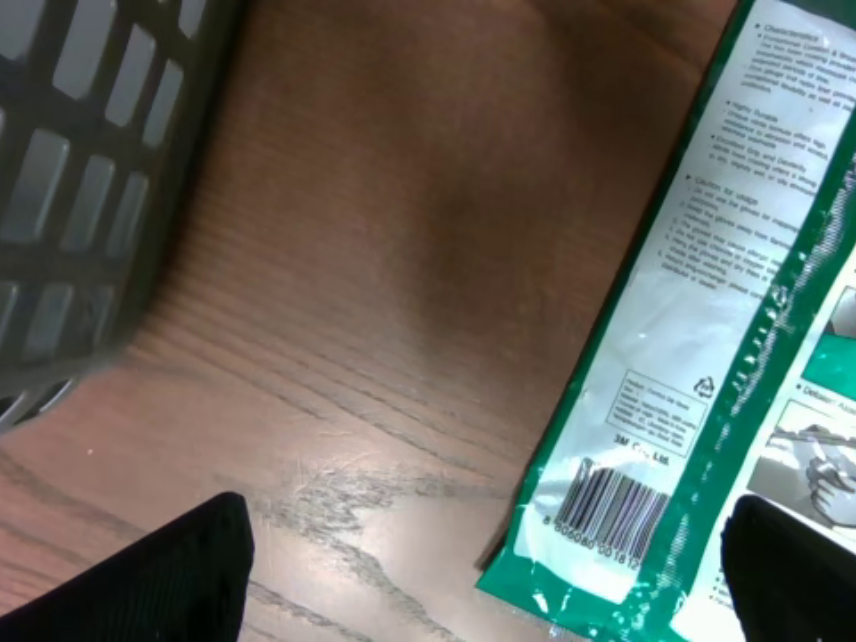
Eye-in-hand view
sideways and up-down TCP shift to the packet at column 839, row 223:
0.133 m right / 0.011 m up
end effector approach distance the packet at column 839, row 223:
0.138 m
